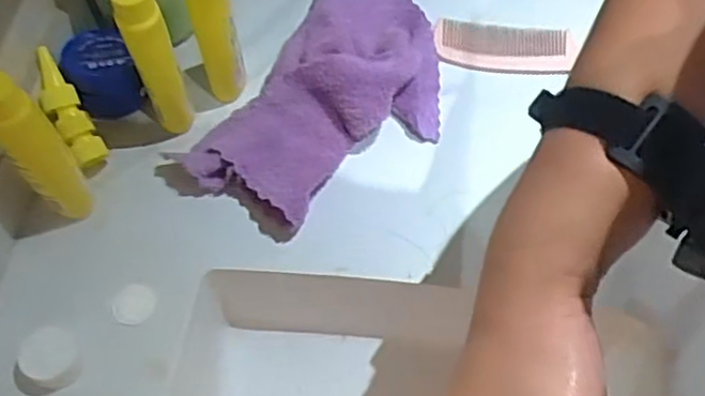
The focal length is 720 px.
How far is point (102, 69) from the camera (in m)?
0.55
